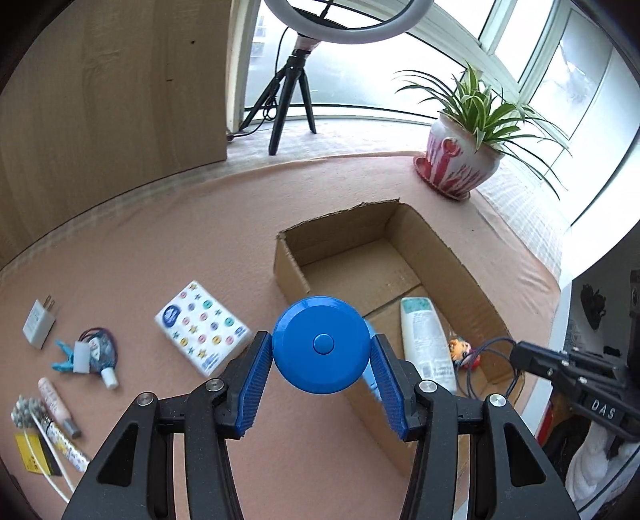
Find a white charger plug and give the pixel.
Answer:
(39, 324)

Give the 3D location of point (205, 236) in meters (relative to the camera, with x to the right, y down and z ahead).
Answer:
(-0.133, -0.037, 0.267)

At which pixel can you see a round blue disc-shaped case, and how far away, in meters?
[321, 345], 0.111 meters

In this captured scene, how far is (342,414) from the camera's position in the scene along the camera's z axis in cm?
19.1

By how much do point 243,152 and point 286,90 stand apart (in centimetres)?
13.5

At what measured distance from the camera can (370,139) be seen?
19.85 inches

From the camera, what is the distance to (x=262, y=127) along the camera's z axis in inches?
17.35

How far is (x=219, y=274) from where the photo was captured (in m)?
0.244

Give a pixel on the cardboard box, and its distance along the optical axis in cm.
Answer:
(288, 276), 21.1 cm

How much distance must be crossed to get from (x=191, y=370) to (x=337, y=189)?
311mm

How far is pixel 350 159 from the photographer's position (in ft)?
1.397

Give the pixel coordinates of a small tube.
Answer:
(58, 406)

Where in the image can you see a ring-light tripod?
(290,88)

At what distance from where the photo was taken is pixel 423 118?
2.390 ft

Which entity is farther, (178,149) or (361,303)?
(178,149)

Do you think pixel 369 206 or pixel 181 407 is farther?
pixel 369 206

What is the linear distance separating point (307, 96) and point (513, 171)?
3.404ft

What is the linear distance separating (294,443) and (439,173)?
50.1cm

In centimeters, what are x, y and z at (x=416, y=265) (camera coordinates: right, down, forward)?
(11.8, -0.3, 27.7)

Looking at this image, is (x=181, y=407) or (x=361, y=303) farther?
(x=361, y=303)

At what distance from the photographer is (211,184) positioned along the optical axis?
0.318 m

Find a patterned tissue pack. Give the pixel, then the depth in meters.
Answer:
(204, 326), 0.185 meters

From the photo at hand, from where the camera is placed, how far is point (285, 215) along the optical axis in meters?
0.310
